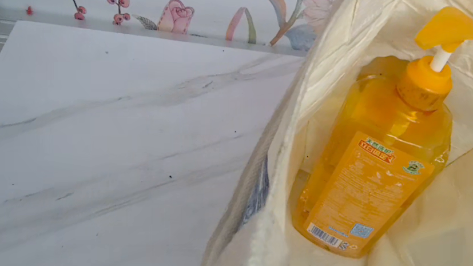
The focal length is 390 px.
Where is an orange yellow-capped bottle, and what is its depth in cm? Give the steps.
Location: (386, 152)
Endpoints: (342, 106), (448, 156)
Apparent size = √((448 - 342)² + (156 - 106)²) = 117 px
True size ≈ 8.7 cm
Depth = focal length · true size / apparent size = 390 · 8.7 / 117 = 29.0 cm
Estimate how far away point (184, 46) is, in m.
0.577
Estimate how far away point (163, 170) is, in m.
0.444
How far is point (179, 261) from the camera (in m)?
0.388
